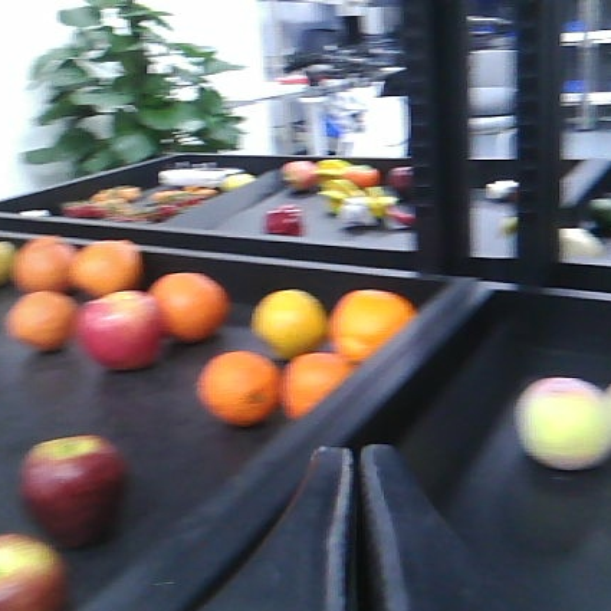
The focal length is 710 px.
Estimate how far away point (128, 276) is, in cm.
107.1
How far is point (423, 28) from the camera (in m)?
0.812
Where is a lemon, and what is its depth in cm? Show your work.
Location: (288, 319)
Edge pixels: (268, 344), (315, 297)
Size in pixels = sqrt((315 - 268)**2 + (344 - 297)**2) = 66 px
Actual size ~ 7.8 cm
Depth = focal length * actual size / size in pixels = 710 * 7.8 / 66 = 83.9 cm
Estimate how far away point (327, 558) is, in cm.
8.2
